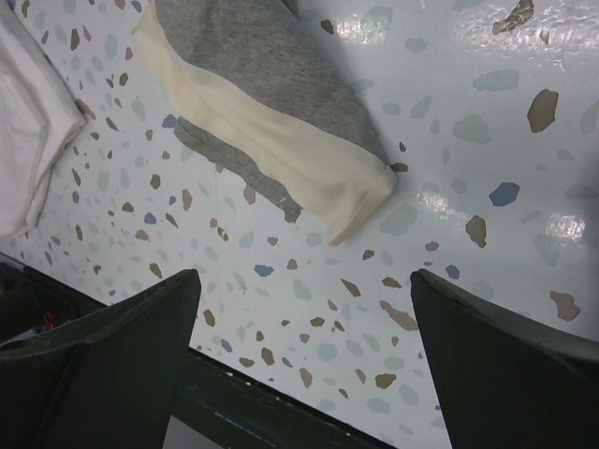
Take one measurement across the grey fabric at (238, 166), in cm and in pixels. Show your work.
Real size ≈ 11.4 cm
Edges: (178, 122), (300, 212)
Size in the image = √((300 - 178)² + (212 - 122)²) = 152 px
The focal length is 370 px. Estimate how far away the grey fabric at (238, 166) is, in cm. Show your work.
Depth = focal length × real size / size in the image = 370 × 11.4 / 152 = 27.8 cm
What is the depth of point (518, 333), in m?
0.08
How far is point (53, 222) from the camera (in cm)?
45.0
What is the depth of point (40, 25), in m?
0.34
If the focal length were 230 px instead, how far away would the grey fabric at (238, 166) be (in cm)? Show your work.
Depth = focal length × real size / size in the image = 230 × 11.4 / 152 = 17.2 cm
